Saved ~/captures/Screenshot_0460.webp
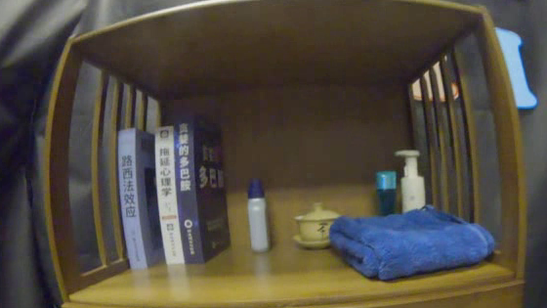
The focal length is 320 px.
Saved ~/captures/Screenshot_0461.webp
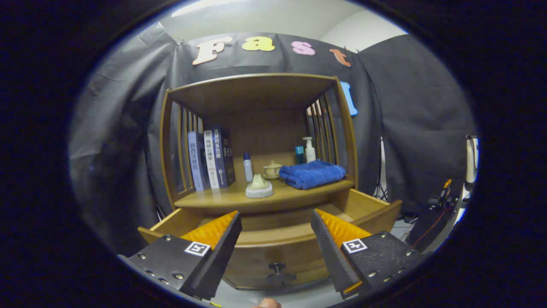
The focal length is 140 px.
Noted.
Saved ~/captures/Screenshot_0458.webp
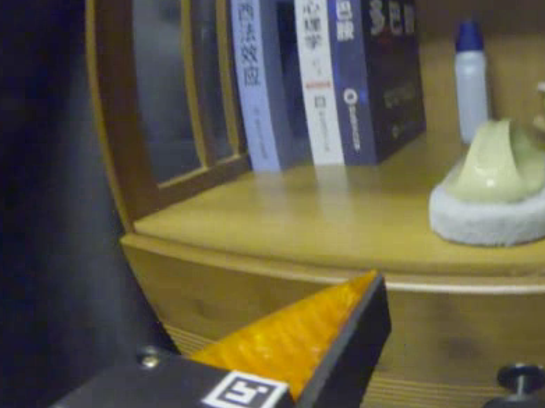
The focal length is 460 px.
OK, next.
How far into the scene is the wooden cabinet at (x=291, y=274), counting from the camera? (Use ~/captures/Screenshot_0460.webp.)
13.9 inches
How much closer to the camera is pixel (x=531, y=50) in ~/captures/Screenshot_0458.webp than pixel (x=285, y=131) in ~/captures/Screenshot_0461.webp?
10.7 inches
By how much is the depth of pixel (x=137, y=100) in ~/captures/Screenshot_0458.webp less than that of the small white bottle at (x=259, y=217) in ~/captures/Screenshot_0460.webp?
7.9 inches
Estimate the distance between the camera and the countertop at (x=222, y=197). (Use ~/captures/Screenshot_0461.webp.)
14.9 inches
